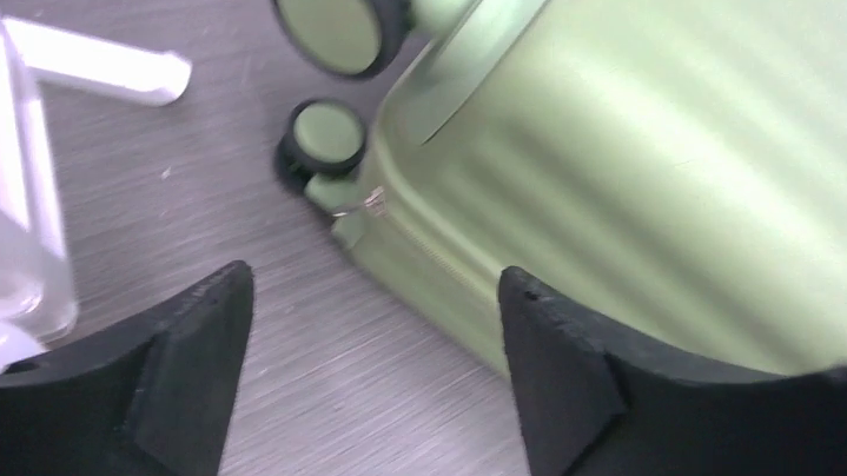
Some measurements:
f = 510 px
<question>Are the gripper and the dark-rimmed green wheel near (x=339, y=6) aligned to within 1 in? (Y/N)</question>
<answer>N.</answer>
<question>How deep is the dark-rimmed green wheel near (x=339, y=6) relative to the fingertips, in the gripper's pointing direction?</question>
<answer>Around 88 mm.</answer>
